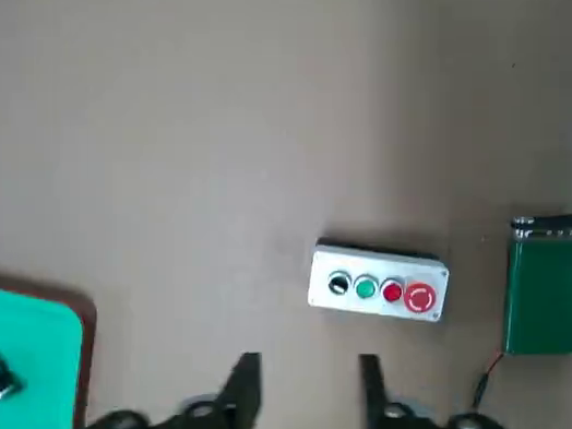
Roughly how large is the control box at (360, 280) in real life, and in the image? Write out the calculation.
Actual span ≈ 16.8 cm
Edge pixels: (311, 274), (446, 291)
Span in pixels = √((446 - 311)² + (291 - 274)²) = 136 px
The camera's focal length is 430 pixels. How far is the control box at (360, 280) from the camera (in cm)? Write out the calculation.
Distance = focal length × actual span / span in pixels = 430 × 16.8 / 136 = 53.1 cm
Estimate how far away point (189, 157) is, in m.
0.558
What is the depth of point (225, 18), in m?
0.519
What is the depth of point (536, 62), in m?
0.531
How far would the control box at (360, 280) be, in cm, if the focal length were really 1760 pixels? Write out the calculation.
Distance = focal length × actual span / span in pixels = 1760 × 16.8 / 136 = 217.4 cm
